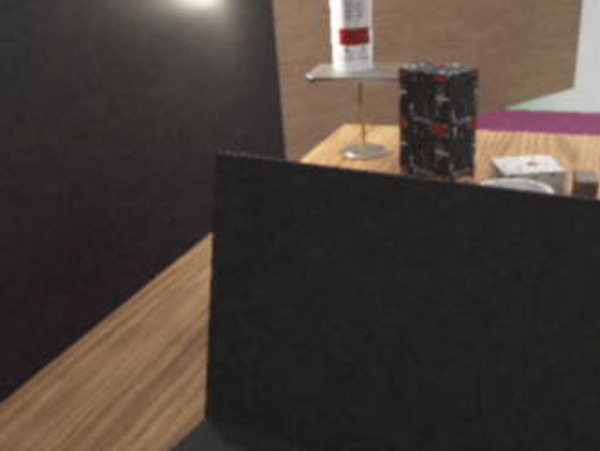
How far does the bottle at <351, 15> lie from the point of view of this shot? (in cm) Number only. 116.7
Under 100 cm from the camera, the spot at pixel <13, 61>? Yes.
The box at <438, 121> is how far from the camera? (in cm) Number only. 99.4
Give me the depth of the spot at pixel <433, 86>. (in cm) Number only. 98.5
